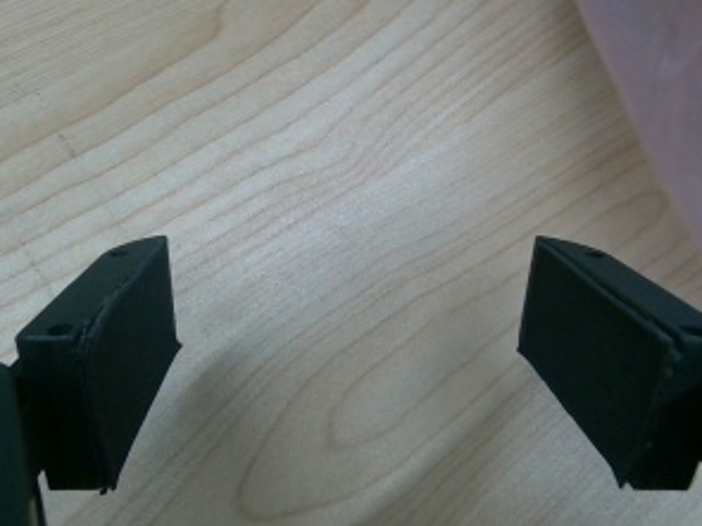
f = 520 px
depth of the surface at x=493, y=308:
120 mm
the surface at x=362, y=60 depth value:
154 mm
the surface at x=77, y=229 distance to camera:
123 mm
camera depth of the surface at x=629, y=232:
131 mm
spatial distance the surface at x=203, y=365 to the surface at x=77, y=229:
49 mm
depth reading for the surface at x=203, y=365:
109 mm
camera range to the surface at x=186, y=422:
104 mm
